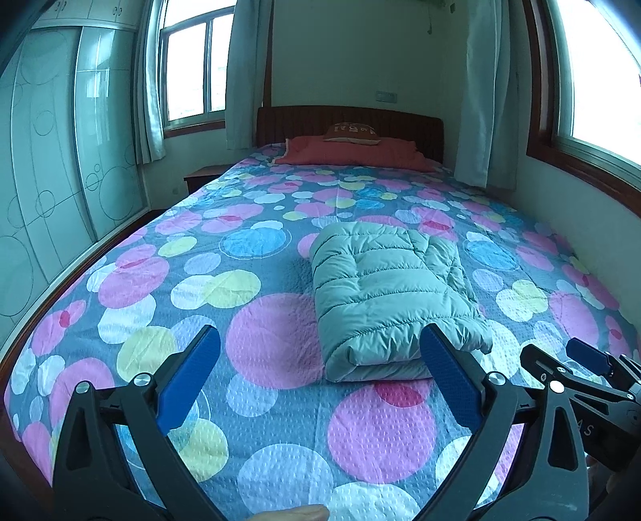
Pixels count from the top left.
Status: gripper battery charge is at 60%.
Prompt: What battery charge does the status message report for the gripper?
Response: The status message reports a gripper battery charge of 60%.

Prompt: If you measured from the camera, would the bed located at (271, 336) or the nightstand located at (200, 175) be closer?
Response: Of the bed located at (271, 336) and the nightstand located at (200, 175), the one in front from the camera's view is the bed.

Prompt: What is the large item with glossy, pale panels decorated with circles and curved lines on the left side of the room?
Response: It appears to be a wardrobe with sliding doors.

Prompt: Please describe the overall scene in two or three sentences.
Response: The photograph shows a bedroom with a large bed covered by a blue spread patterned with pink, purple, white and green circles. A folded, quilted pale green item lies on the bed, and red bedding rests near the wooden headboard. Bright windows with light curtains admit daylight, while black gripper arms are visible in the foreground.

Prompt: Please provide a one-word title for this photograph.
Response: Bedroom

